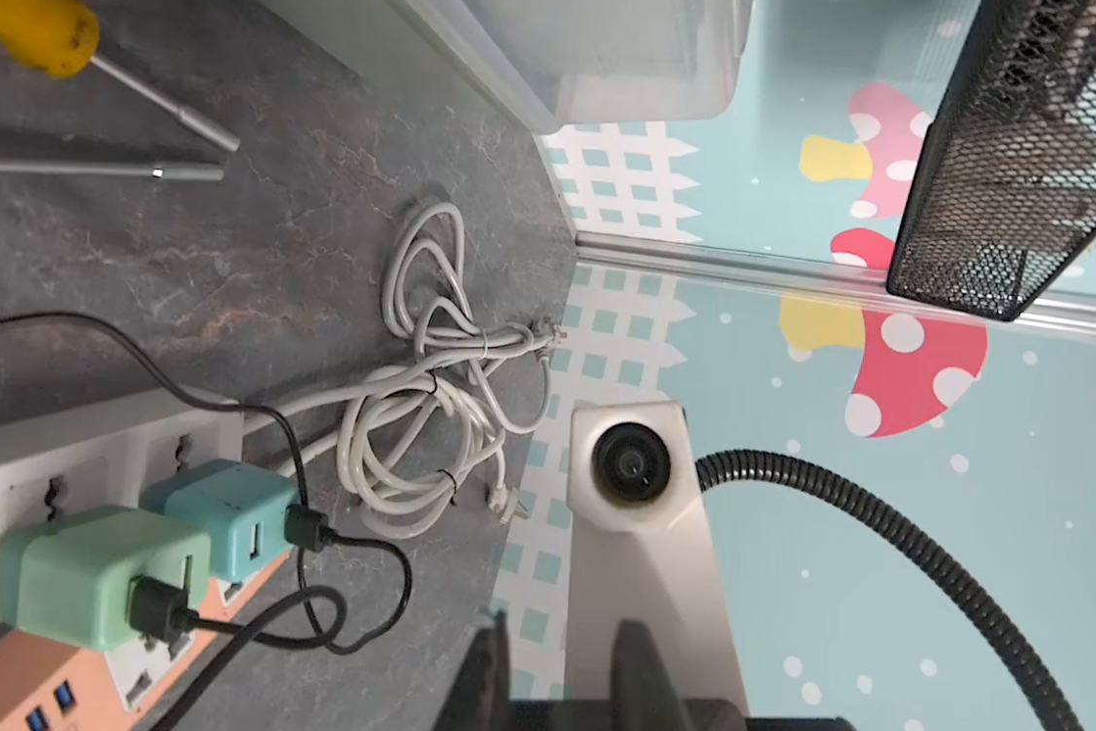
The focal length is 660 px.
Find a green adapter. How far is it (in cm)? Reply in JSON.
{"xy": [67, 567], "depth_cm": 19.0}
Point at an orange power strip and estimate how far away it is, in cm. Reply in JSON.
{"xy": [14, 730], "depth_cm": 21.3}
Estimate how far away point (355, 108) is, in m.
0.385
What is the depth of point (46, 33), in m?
0.199
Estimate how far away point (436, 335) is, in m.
0.488
